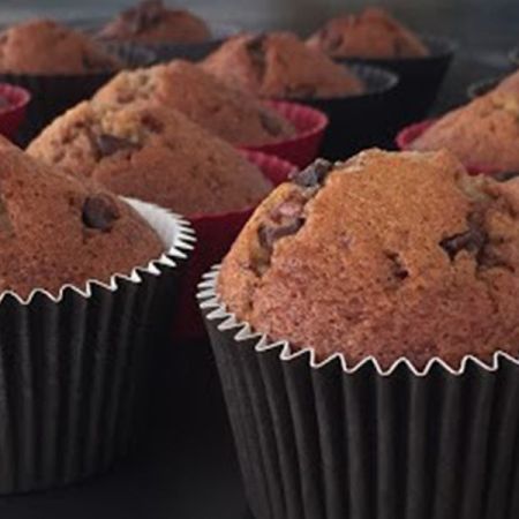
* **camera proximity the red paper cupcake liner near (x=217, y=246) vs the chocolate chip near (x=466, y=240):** chocolate chip
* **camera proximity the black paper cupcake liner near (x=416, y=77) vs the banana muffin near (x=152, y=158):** banana muffin
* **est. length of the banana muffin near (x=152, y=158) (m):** 0.065
